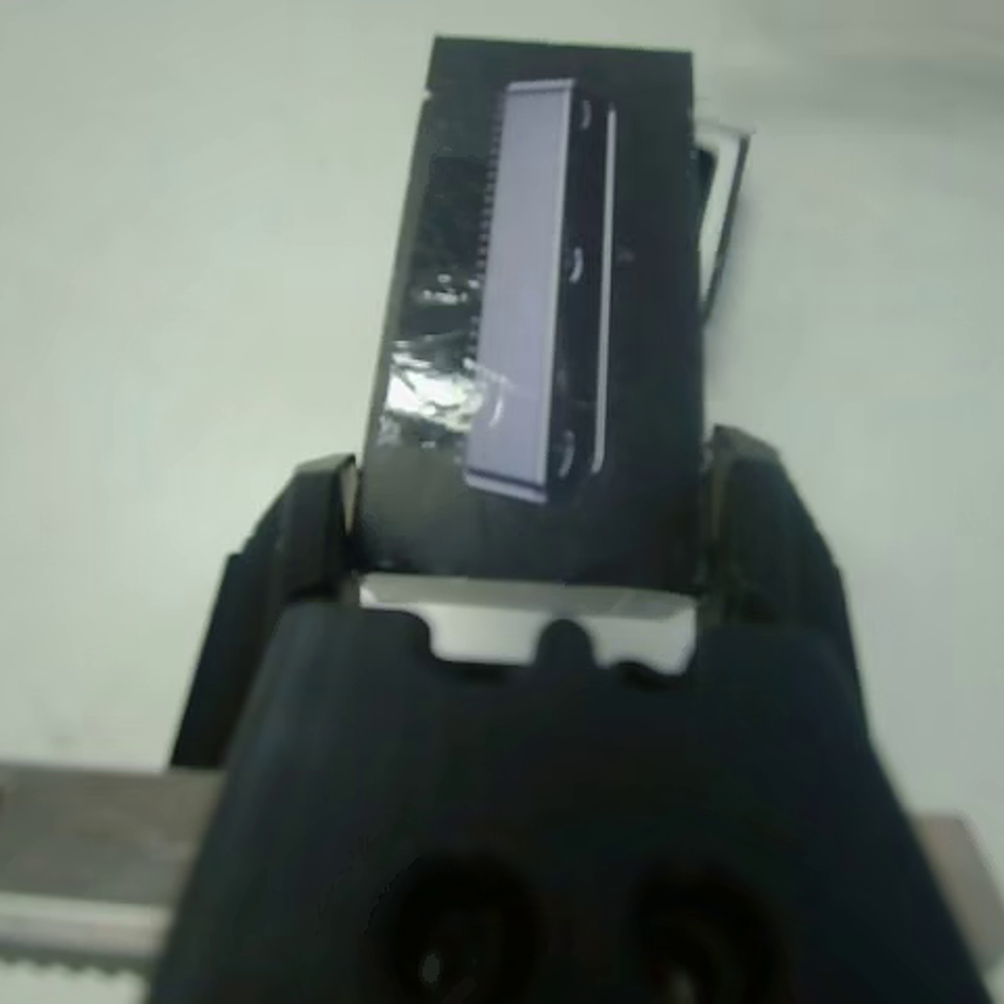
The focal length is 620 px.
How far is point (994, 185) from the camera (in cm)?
26.6
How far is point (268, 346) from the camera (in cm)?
21.7
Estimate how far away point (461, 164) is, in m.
0.118
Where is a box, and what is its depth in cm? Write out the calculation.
Location: (532, 454)
Opposite edges: (390, 303), (699, 323)
Size in the image = √((699 - 390)² + (323 - 303)²) = 310 px
Physical size ≈ 5.4 cm
Depth = focal length · physical size / size in the image = 620 · 5.4 / 310 = 10.8 cm
